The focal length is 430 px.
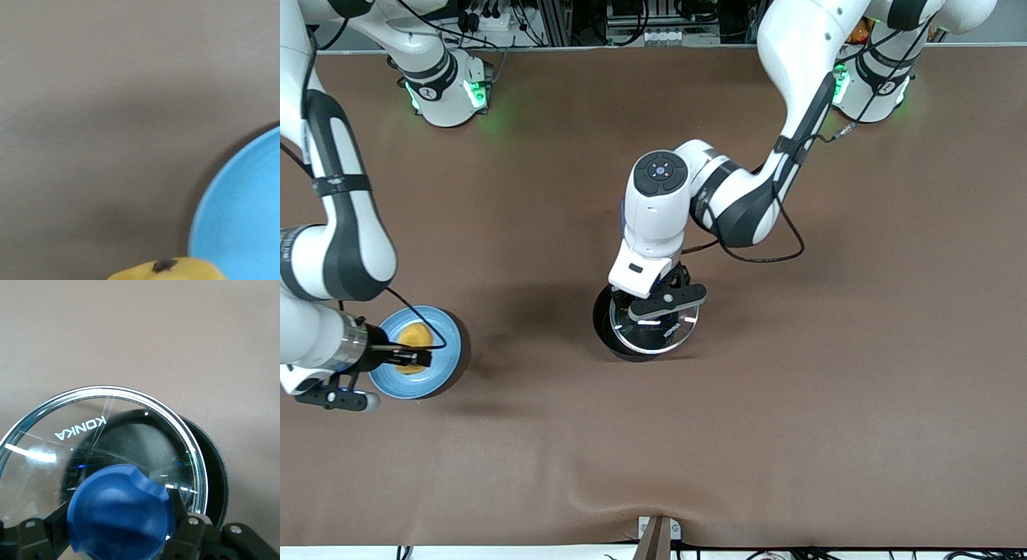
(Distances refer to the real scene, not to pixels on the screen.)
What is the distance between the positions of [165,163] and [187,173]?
0.054 feet

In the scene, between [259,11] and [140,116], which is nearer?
[259,11]

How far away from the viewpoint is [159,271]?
135 millimetres

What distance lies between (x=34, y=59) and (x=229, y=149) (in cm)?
15.2

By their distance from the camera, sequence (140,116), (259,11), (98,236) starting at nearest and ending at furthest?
(259,11), (140,116), (98,236)

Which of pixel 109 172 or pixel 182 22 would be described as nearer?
pixel 182 22

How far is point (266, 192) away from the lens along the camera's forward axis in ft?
0.92

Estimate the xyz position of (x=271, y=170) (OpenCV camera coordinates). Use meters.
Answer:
(0.088, 0.020, 0.276)

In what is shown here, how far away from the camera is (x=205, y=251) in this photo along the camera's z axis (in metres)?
0.29

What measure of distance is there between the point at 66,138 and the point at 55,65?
0.170 feet

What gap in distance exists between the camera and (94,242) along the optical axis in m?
0.32

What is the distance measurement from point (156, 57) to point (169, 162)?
7.2cm

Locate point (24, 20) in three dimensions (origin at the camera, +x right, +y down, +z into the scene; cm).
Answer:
(-7.9, -8.3, 31.4)

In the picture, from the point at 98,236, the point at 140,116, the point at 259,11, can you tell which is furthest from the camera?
the point at 98,236

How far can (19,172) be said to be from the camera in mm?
331

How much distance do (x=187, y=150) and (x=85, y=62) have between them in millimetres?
93

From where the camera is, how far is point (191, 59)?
0.29 metres

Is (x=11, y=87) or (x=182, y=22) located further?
(x=11, y=87)

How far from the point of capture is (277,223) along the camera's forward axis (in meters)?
0.28

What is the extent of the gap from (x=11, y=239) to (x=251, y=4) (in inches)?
9.72

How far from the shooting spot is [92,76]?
0.31m

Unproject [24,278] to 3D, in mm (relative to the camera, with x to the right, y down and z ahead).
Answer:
(-90, 109, 343)

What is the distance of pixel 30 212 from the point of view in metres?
0.33
